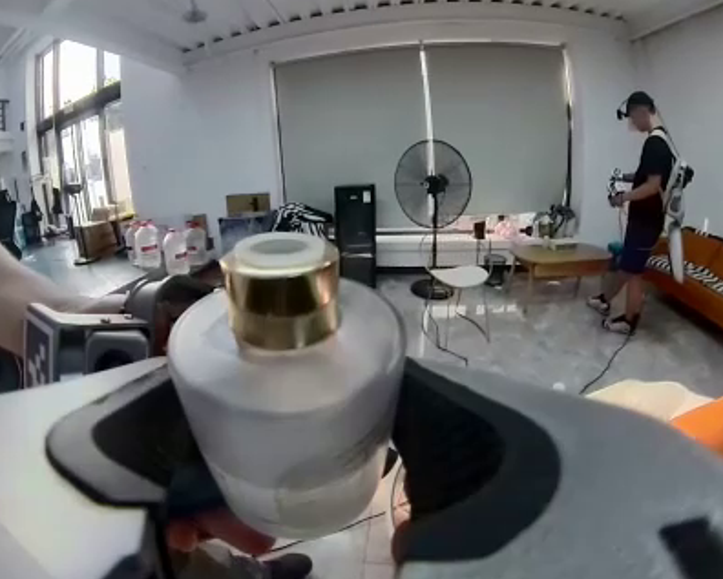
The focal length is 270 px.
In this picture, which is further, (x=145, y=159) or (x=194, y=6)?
(x=145, y=159)

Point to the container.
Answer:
[287, 388]

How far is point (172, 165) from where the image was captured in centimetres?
286.4

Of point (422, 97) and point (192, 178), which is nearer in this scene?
point (422, 97)

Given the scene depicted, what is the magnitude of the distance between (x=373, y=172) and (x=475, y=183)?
1190 mm

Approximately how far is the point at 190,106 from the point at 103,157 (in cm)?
251.1

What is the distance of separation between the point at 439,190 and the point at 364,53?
1813 millimetres

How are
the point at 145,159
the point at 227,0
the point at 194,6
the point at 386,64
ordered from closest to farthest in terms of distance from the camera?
the point at 194,6
the point at 227,0
the point at 386,64
the point at 145,159

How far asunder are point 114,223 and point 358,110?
3.94 m

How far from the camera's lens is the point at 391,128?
9.175 ft

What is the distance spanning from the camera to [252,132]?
2701mm

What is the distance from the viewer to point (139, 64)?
2.19 m

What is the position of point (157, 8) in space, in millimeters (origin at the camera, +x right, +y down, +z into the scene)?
(-1659, -2424, 1162)

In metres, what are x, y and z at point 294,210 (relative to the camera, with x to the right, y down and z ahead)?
(-0.676, -0.807, 2.715)

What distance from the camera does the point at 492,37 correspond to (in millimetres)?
2270

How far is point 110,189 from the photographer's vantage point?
3.39 metres

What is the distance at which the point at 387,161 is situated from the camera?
295.9cm

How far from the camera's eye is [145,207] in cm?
314.2
